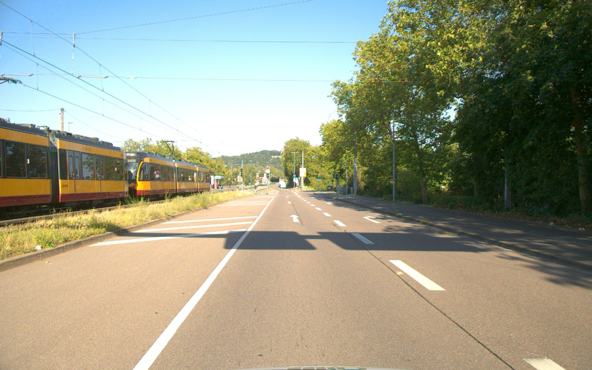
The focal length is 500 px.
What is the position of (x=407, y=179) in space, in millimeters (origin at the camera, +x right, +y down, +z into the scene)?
(9008, -207, 42177)

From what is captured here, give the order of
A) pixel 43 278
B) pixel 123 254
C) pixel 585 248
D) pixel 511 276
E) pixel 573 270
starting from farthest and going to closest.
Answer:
pixel 585 248, pixel 123 254, pixel 573 270, pixel 511 276, pixel 43 278

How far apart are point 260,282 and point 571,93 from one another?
48.6ft

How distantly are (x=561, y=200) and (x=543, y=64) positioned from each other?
5.20 m

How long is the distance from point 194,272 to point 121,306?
2.53 m

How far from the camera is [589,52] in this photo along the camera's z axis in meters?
14.1

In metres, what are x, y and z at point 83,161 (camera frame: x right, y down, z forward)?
(-11.49, -1.02, 26.26)

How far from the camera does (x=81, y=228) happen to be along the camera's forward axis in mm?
13428

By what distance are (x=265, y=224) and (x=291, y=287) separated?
11566 mm

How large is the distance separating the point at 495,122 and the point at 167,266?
14023 millimetres

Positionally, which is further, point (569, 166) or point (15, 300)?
point (569, 166)

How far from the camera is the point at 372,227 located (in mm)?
18873

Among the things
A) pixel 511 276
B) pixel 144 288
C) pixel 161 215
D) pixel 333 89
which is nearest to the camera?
pixel 144 288

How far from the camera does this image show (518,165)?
20513 millimetres

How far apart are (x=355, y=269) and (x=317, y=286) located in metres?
1.78

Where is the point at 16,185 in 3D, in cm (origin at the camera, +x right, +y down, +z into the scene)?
(-1120, 12, 1960)

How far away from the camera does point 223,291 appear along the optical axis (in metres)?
6.96

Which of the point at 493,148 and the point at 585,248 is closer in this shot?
the point at 585,248

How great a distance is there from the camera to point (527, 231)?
622 inches

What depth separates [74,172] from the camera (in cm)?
2492

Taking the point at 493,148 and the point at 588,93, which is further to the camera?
the point at 493,148

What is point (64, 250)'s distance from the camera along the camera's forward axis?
10489mm

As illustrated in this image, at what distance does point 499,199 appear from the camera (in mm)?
23854
